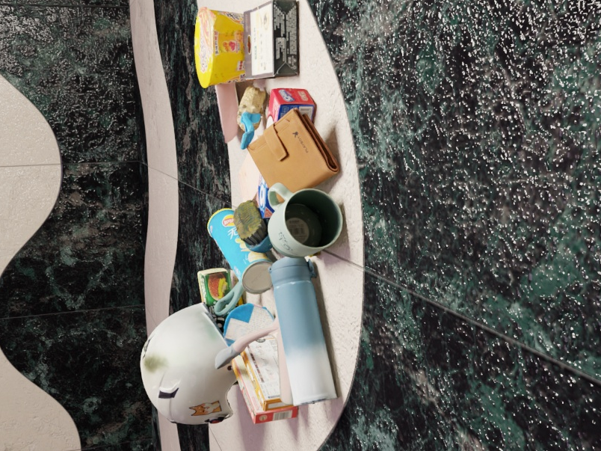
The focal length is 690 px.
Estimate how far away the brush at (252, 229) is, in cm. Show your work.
Opposite edges: (241, 202), (265, 253)
True size parallel to the image plane ≈ 9.9 cm
Apparent size = √((265 - 241)² + (253 - 202)²) = 56 px
Depth = focal length · true size / apparent size = 690 · 9.9 / 56 = 122.0 cm
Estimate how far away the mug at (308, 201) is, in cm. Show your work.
Opposite edges: (268, 221), (343, 221)
True size parallel to the image plane ≈ 10.6 cm
Apparent size = 343 - 268 = 75 px
Depth = focal length · true size / apparent size = 690 · 10.6 / 75 = 97.5 cm
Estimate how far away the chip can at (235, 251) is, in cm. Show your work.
Opposite edges: (217, 211), (267, 290)
True size parallel to the image plane ≈ 17.5 cm
Apparent size = √((267 - 217)² + (290 - 211)²) = 93 px
Depth = focal length · true size / apparent size = 690 · 17.5 / 93 = 129.8 cm
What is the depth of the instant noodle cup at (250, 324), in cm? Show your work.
Opposite edges: (224, 335), (271, 312)
True size parallel to the image plane ≈ 10.0 cm
Apparent size = √((271 - 224)² + (335 - 312)²) = 52 px
Depth = focal length · true size / apparent size = 690 · 10.0 / 52 = 132.7 cm
